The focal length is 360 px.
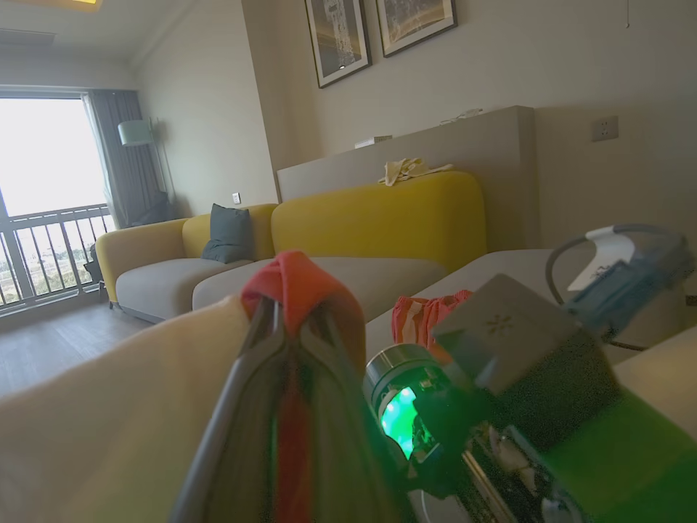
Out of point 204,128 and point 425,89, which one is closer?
point 425,89

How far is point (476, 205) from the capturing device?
1490 mm

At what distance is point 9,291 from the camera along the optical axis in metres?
2.590

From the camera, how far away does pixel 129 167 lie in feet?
10.683

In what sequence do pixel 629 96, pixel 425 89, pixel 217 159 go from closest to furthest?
pixel 629 96 < pixel 425 89 < pixel 217 159

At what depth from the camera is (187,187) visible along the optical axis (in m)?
3.175

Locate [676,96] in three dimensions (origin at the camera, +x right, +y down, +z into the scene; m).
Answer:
(1.158, -0.585, 1.334)

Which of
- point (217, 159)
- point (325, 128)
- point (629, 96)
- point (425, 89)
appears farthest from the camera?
point (217, 159)

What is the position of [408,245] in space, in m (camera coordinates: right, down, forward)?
(0.236, -0.064, 1.484)

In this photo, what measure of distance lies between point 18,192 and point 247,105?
7.091 feet

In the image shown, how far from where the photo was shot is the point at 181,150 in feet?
10.171

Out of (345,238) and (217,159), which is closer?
(345,238)

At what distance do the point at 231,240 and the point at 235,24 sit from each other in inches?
60.33

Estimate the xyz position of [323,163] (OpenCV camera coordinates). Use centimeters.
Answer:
(-14.6, -55.8, 202.4)

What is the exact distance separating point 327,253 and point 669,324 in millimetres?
1269

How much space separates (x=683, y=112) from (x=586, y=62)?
15.12 inches

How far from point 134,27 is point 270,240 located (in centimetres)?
248.3

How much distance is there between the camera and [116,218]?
3.198 metres

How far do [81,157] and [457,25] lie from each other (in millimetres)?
3302

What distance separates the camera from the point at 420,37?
72.39 inches

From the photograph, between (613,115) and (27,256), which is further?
(27,256)

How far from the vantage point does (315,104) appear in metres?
2.383

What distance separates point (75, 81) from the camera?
2891 millimetres
